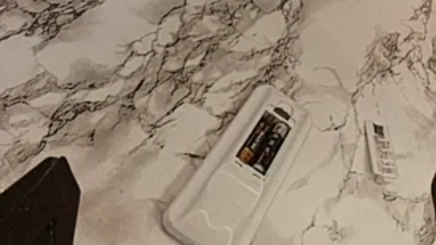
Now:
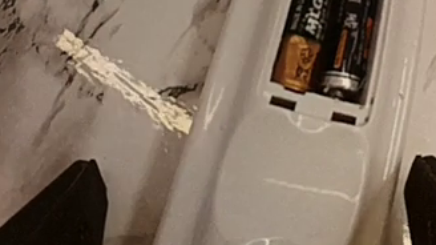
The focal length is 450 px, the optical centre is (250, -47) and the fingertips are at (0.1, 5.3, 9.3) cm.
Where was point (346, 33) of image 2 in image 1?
[264, 153]
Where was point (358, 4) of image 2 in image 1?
[271, 145]
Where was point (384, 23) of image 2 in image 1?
[277, 157]
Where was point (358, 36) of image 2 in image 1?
[268, 155]
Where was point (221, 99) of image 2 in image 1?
[210, 164]
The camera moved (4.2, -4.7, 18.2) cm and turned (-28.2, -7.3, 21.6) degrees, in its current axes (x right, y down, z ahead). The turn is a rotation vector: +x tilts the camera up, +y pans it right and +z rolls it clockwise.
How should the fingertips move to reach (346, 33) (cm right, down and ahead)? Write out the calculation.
In image 1: (264, 153)
Lens distortion: too large to triangulate
Depth by eye ≈ 10.0 cm
Right of the camera = (x - centre x) · depth / focal length = (346 - 250) · 10.0 / 450 = 2.1 cm
Down from the camera = (y - centre y) · depth / focal length = (33 - (-47)) · 10.0 / 450 = 1.8 cm
From the fingertips = (right, down, depth) - fingertips = (2.1, 1.8, 10.0) - (0.1, 5.3, 9.3) = (2.0, -3.5, 0.7) cm
Between the fingers? no
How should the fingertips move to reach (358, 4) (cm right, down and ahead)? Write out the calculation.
In image 1: (271, 145)
Lens distortion: too large to triangulate
Depth by eye ≈ 10.3 cm
Right of the camera = (x - centre x) · depth / focal length = (358 - 250) · 10.3 / 450 = 2.5 cm
Down from the camera = (y - centre y) · depth / focal length = (4 - (-47)) · 10.3 / 450 = 1.2 cm
From the fingertips = (right, down, depth) - fingertips = (2.5, 1.2, 10.3) - (0.1, 5.3, 9.3) = (2.4, -4.1, 1.0) cm
Between the fingers? no
